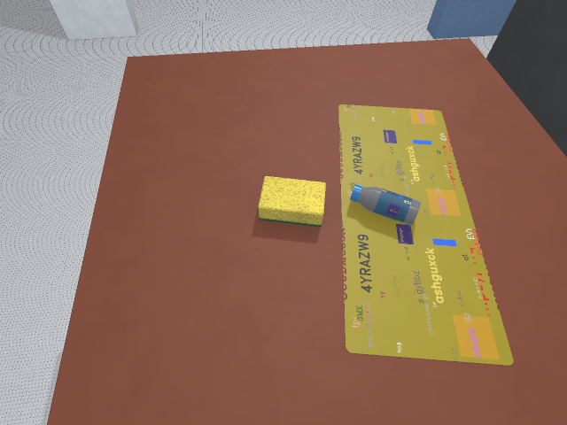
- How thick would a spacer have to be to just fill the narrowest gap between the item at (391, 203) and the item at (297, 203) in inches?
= 2
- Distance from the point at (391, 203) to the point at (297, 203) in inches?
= 6
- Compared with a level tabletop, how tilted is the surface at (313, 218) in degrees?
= 89
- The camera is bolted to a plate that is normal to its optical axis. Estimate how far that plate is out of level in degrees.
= 35
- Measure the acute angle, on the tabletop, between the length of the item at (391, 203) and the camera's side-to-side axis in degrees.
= 24
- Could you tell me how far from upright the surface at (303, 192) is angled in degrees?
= 90
